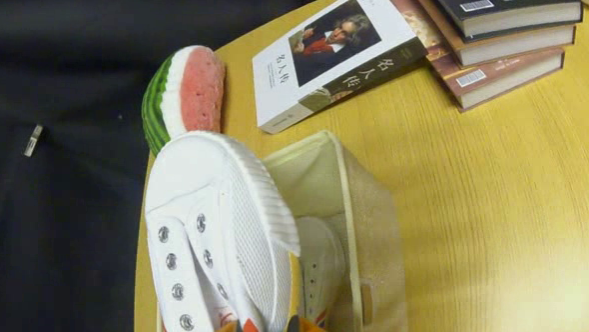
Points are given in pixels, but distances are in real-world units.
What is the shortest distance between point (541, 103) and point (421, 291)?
29.1cm

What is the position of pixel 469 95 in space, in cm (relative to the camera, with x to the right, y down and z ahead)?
(20.6, -9.8, 33.9)

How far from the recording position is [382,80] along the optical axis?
0.446 m

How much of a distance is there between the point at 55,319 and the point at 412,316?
0.929 m

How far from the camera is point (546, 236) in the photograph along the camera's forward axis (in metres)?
0.256

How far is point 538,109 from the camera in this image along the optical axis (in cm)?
30.5

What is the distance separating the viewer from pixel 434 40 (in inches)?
14.73

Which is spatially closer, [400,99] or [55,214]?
[400,99]

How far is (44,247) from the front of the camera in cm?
72.3

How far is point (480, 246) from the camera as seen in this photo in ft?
0.970

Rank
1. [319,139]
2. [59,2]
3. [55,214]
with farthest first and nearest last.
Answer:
[55,214] → [59,2] → [319,139]

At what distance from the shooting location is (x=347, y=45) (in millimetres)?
419

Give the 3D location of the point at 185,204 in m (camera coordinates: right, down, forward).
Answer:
(-0.056, 0.022, 0.161)

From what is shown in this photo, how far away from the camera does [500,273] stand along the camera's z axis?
27.2cm

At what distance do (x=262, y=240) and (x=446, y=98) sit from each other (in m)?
0.350

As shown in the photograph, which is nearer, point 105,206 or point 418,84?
point 418,84

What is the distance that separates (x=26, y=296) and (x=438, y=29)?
1144mm

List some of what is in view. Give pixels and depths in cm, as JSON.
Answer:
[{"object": "white shoe", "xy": [220, 242], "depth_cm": 13.9}, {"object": "bench", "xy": [551, 222], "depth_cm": 25.8}, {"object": "open storage box", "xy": [366, 222], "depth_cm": 23.9}]
